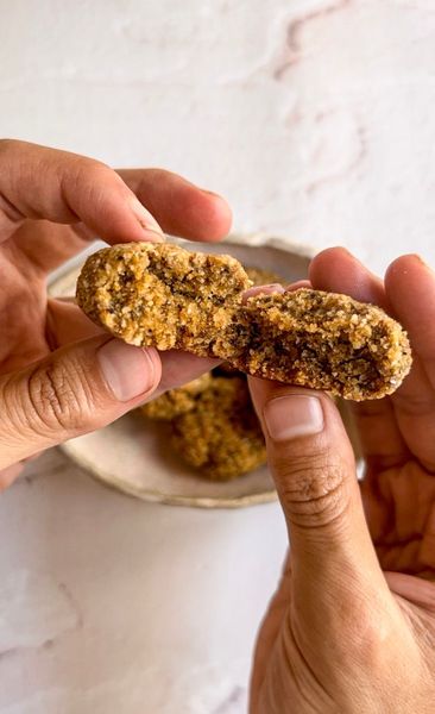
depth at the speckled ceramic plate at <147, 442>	39.1 centimetres.
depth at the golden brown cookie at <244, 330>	28.5 centimetres.
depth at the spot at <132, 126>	40.3 centimetres.
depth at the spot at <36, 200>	32.4 centimetres.
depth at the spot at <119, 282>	26.6 centimetres.
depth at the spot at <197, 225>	34.6 centimetres.
